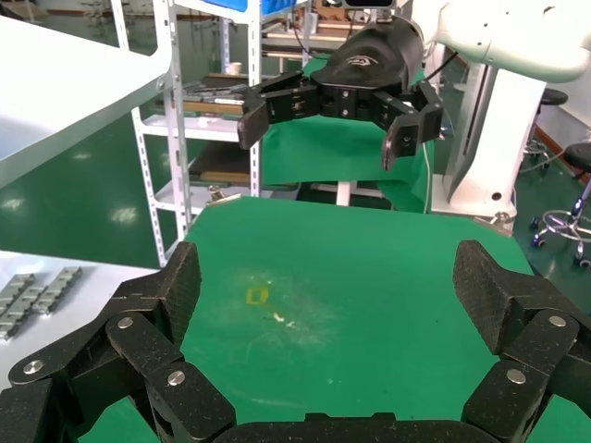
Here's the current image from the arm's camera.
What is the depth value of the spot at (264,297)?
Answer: About 23.8 inches
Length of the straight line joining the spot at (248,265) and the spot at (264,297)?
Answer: About 3.0 inches
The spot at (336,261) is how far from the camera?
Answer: About 26.9 inches
